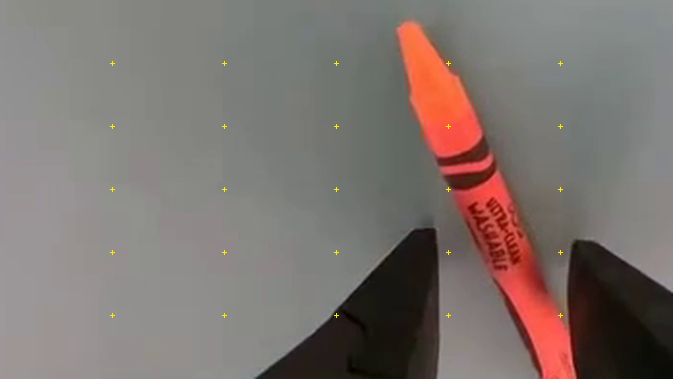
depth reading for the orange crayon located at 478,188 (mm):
101
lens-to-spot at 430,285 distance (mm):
85
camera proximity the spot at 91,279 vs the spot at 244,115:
spot at 244,115
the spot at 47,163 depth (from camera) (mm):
111
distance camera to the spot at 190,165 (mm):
109
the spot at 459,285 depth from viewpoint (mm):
116
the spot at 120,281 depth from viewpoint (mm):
123
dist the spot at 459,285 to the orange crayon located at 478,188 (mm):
24
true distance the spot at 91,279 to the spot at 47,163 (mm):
24
